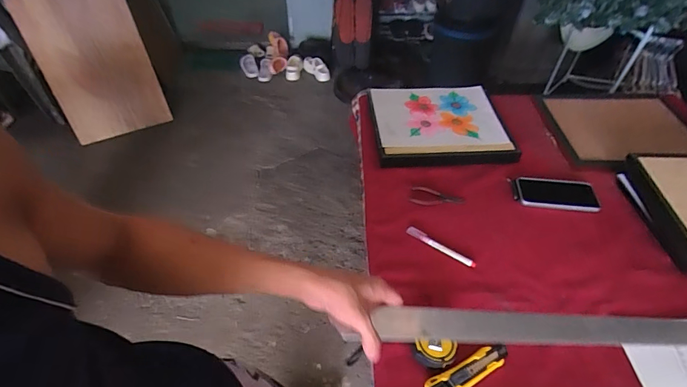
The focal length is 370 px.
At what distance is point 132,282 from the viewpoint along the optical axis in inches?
15.41

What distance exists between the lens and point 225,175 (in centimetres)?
202.0

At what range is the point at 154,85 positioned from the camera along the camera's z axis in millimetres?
2230

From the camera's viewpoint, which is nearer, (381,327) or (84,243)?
(84,243)

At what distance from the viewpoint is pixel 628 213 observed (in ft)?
2.479

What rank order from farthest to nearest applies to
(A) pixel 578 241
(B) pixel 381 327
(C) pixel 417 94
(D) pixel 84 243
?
(C) pixel 417 94, (A) pixel 578 241, (B) pixel 381 327, (D) pixel 84 243

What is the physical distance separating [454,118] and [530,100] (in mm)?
246

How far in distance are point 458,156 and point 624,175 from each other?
349 millimetres

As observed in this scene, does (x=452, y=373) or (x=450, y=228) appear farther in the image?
(x=450, y=228)

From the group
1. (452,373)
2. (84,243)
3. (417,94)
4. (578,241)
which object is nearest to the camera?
(84,243)

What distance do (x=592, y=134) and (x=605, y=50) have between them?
5.025 feet

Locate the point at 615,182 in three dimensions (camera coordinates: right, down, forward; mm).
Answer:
(588, -23, 806)

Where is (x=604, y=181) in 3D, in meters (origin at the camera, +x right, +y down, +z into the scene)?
(0.567, -0.026, 0.811)

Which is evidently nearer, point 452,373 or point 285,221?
point 452,373

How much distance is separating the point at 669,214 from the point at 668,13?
1.035 metres

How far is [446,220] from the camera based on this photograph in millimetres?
761

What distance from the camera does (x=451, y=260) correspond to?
2.306 ft

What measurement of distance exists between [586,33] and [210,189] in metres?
2.197

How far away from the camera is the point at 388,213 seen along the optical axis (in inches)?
30.29

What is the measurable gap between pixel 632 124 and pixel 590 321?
64.7 centimetres

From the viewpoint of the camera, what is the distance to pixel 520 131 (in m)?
0.928

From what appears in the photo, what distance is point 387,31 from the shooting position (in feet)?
8.346

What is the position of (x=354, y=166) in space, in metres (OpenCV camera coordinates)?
(0.056, -0.141, 1.955)
